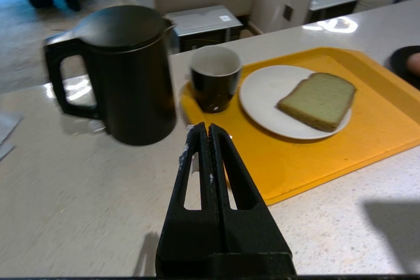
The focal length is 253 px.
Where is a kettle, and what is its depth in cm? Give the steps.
Location: (129, 74)
Edges: (48, 77), (170, 74)
Size in the image = √((170 − 48)² + (77 − 74)²) = 122 px
True size ≈ 17.0 cm
Distance = focal length × true size ÷ size in the image = 253 × 17.0 ÷ 122 = 35.3 cm
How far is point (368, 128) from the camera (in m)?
0.454
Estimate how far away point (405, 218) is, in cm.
35.6
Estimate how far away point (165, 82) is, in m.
0.376
